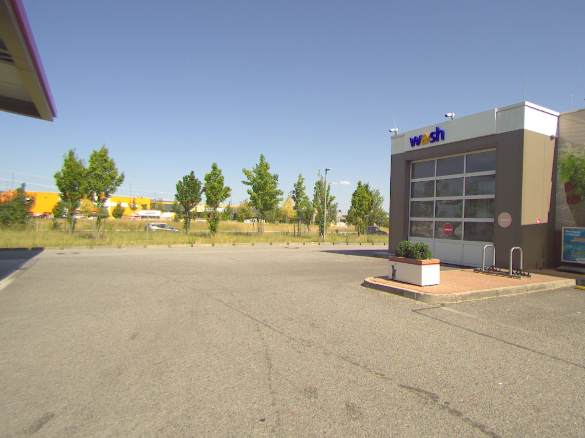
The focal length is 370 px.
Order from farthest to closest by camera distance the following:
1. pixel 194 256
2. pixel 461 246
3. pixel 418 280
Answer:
pixel 194 256 → pixel 461 246 → pixel 418 280

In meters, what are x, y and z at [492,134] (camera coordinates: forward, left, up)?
(10.40, -5.77, 2.34)

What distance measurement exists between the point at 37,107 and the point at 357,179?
2737 centimetres

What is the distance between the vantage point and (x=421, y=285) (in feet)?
23.0

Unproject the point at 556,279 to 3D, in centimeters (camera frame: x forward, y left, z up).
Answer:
(796, -588, -130)

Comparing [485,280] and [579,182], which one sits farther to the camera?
[579,182]

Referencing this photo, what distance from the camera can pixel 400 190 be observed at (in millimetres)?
13667

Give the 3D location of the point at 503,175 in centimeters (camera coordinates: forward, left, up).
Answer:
(1009, -589, 118)

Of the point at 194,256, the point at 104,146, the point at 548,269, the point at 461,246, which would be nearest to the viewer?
the point at 548,269

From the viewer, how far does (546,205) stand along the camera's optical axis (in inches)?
409

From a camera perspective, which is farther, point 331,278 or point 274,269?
point 274,269

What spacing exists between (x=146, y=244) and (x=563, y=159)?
1713 cm

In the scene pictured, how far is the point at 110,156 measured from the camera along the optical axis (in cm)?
2244

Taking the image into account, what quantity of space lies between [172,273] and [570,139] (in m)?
11.4

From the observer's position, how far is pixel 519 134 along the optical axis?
32.0 feet

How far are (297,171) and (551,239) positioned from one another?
25149 millimetres

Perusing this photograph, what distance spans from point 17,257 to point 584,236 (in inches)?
651

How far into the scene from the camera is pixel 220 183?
2697cm

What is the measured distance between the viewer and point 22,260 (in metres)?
11.9

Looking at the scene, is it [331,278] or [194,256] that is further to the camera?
[194,256]

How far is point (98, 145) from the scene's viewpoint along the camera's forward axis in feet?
72.4

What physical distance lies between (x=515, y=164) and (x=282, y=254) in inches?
324

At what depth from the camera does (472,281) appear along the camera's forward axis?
7.33 metres
